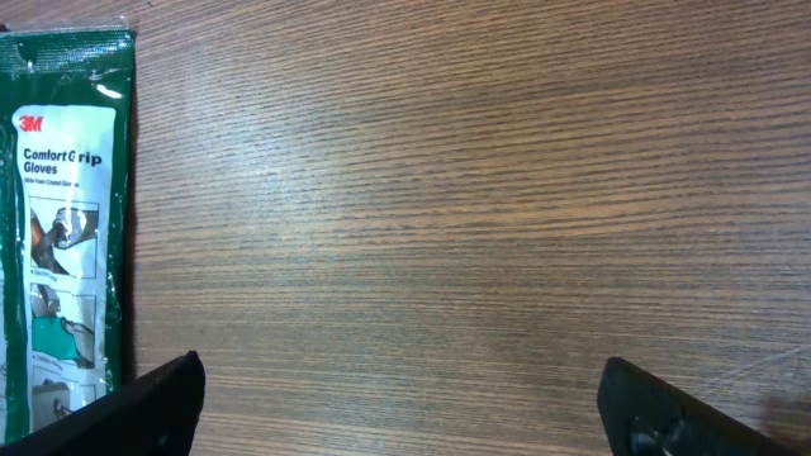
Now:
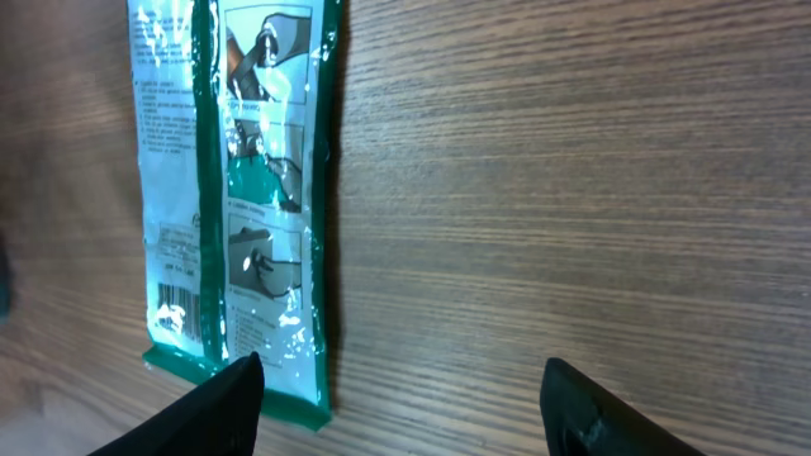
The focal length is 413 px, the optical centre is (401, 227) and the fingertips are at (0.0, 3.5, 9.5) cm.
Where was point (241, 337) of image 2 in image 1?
out of view
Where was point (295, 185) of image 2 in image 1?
[88, 345]
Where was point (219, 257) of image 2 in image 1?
[24, 406]
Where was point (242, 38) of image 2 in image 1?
[43, 220]
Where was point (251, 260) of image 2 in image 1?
[53, 408]
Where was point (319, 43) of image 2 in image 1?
[106, 231]
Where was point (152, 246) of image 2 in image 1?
out of view
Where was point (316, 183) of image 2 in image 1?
[109, 339]
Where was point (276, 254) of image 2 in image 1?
[73, 404]
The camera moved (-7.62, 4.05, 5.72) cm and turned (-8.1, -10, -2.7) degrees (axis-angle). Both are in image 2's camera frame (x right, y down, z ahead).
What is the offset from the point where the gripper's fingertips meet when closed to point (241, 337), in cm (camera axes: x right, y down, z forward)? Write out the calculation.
Match in image 1: out of view, so can't triangulate
Depth ≈ 22.4 cm
Right of the camera = (x - centre x) · depth / focal length = (241 - 401) · 22.4 / 413 = -8.7 cm
Down from the camera = (y - centre y) · depth / focal length = (337 - 227) · 22.4 / 413 = 6.0 cm
From the fingertips = (right, down, depth) - fingertips = (-8.7, 6.0, 22.4) - (0.0, 3.5, 9.5) = (-8.7, 2.5, 12.9) cm
Between the fingers? no
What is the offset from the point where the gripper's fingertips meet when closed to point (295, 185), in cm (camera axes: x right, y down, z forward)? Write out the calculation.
Match in image 1: (88, 345)
Lens distortion: small
With the camera's turn undone = (88, 345) rotated by (8.1, 10, 2.7) degrees = (192, 264)
Disparity in x = 192 - 295 = -103 px
Pixels from centre = 192 - 401 = -209 px
Depth = (focal length · move right - pixels from centre · move ahead) / disparity = (413 · (-7.62) - (-209) · 5.72) / (-103) = (-3147.06 - (-1195.48)) / (-103) = -1951.58 / (-103) = 18.9 cm
Right of the camera = (x - centre x) · depth / focal length = (295 - 401) · 18.9 / 413 = -4.9 cm
Down from the camera = (y - centre y) · depth / focal length = (185 - 227) · 18.9 / 413 = -1.9 cm
From the fingertips = (right, down, depth) - fingertips = (-4.9, -1.9, 18.9) - (0.0, 3.5, 9.5) = (-4.9, -5.4, 9.4) cm
Between the fingers? no
